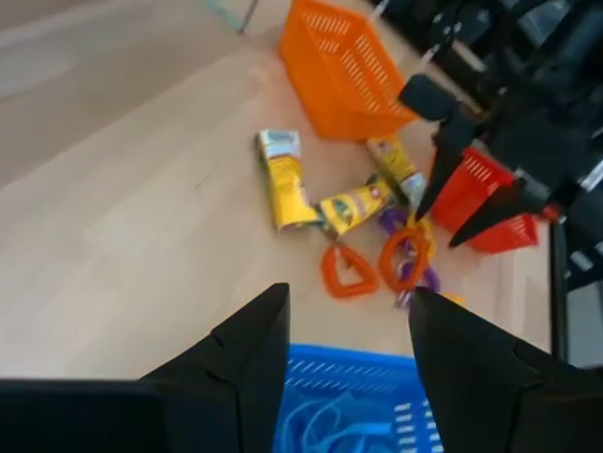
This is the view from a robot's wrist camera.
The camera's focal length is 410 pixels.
From the lens, the surface at (558, 242) is about 63.0 cm away.
Going straight from the surface at (558, 242) to the surface at (34, 78) covers 69.4 cm.
Checking the surface at (29, 193) against the surface at (540, 361), the farther from the camera turns out to be the surface at (29, 193).
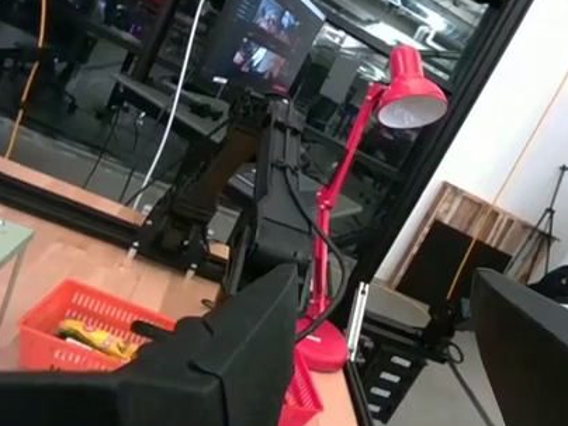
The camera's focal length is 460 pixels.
From the lens, the surface at (229, 23) is about 129.7 cm away.
Going straight from the surface at (189, 55) to the surface at (270, 80) covers 42.5 cm.
Checking the surface at (189, 55) against the surface at (45, 253), the farther from the camera turns out to be the surface at (189, 55).
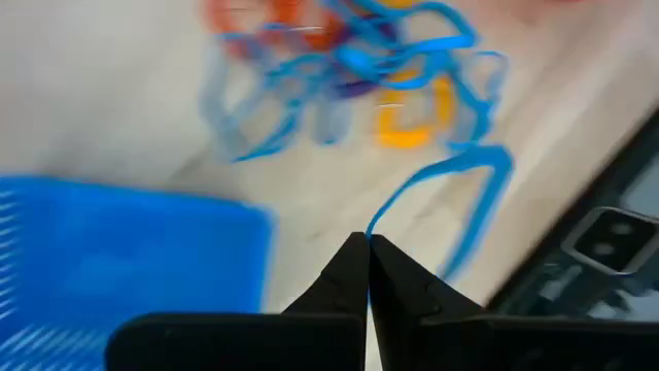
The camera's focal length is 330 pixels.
From the lens, the surface at (356, 193) is about 24.1 cm away.
Going straight from the surface at (289, 163) to the surface at (453, 139) covers 12.5 cm.
Checking the surface at (453, 139) against the surface at (241, 119), the farther from the camera turns out to be the surface at (453, 139).
